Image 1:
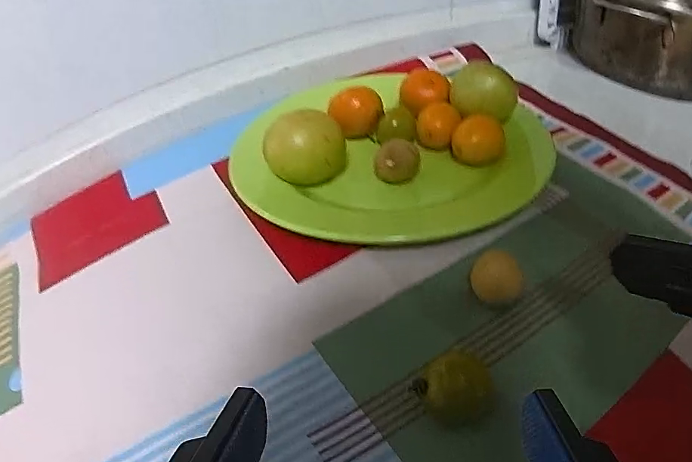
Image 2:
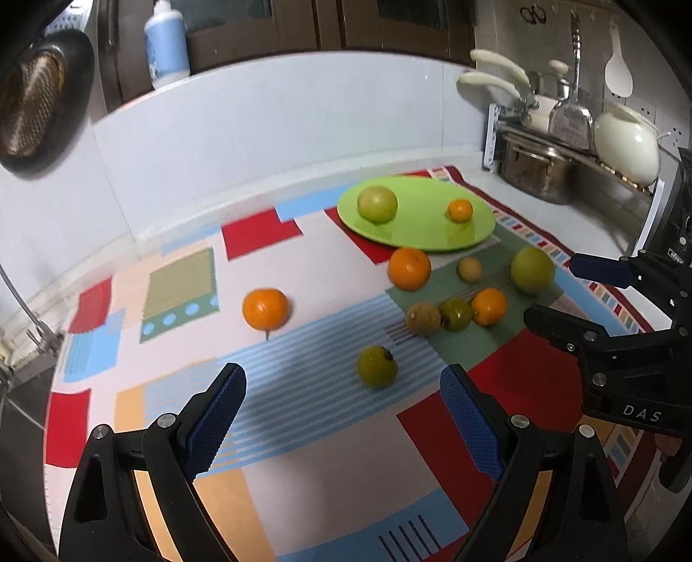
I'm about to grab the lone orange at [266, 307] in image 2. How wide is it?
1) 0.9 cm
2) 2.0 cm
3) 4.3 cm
3) 4.3 cm
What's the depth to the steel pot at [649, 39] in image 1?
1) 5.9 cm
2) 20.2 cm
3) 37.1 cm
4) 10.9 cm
3) 37.1 cm
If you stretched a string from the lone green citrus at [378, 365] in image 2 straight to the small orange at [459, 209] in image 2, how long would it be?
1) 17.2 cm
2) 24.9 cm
2) 24.9 cm
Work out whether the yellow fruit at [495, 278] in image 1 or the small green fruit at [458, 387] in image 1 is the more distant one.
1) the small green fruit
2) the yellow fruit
2) the yellow fruit
